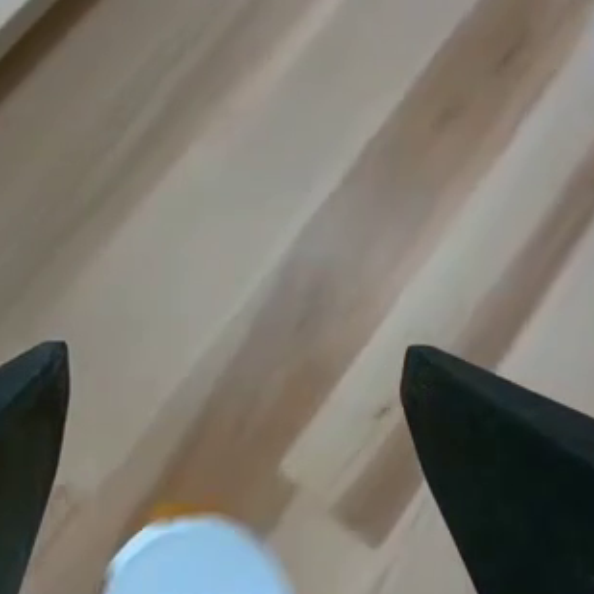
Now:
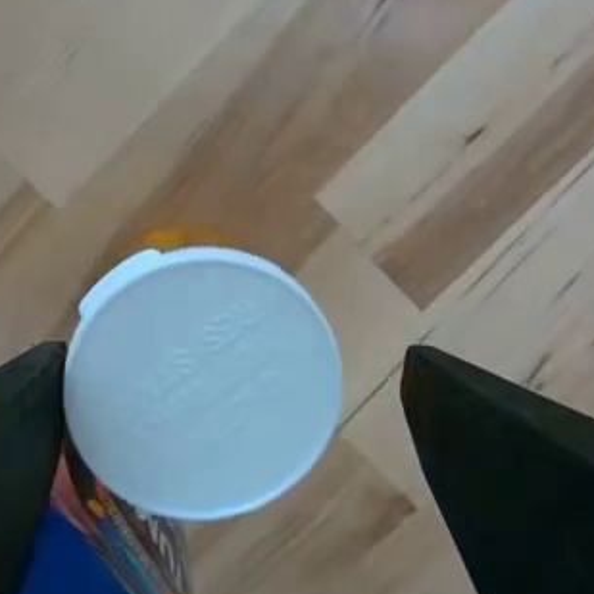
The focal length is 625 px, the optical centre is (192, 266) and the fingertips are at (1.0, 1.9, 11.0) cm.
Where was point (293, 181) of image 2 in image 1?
[260, 456]
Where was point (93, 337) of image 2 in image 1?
out of view
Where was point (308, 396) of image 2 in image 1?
out of view
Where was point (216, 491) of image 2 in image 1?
out of view
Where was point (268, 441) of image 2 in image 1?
out of view
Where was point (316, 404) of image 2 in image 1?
out of view
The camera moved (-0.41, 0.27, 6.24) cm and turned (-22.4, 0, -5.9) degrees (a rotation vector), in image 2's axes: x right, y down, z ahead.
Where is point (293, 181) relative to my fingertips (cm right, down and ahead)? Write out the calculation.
In image 1: (260, 456)
Lens distortion: small
Corrected for the turn = (260, 456) rotated by (22.4, 0, 5.9) degrees = (251, 212)
Shift in x = 251 - 293 = -42 px
Pixels from centre = 251 - 192 = 59 px
Depth = (focal length * move right - pixels from centre * move ahead) / shift = (625 * (-0.41) - 59 * 6.24) / (-42) = (-256.25 - 368.16) / (-42) = -624.41 / (-42) = 14.9 cm
Right of the camera = (x - centre x) * depth / focal length = (293 - 192) * 14.9 / 625 = 2.4 cm
Down from the camera = (y - centre y) * depth / focal length = (181 - 266) * 14.9 / 625 = -2.0 cm
Offset = (right, down, depth) - fingertips = (2.4, -2.0, 14.9) - (1.0, 1.9, 11.0) = (1.4, -3.9, 3.9) cm
Between the fingers? no
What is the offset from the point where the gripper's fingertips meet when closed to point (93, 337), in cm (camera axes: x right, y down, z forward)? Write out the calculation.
In image 1: out of view, so can't triangulate
Depth by eye: about 9.2 cm
Right of the camera = (x - centre x) * depth / focal length = (93 - 192) * 9.2 / 625 = -1.5 cm
Down from the camera = (y - centre y) * depth / focal length = (337 - 266) * 9.2 / 625 = 1.0 cm
Offset = (right, down, depth) - fingertips = (-1.5, 1.0, 9.2) - (1.0, 1.9, 11.0) = (-2.5, -0.9, -1.8) cm
Between the fingers? maybe
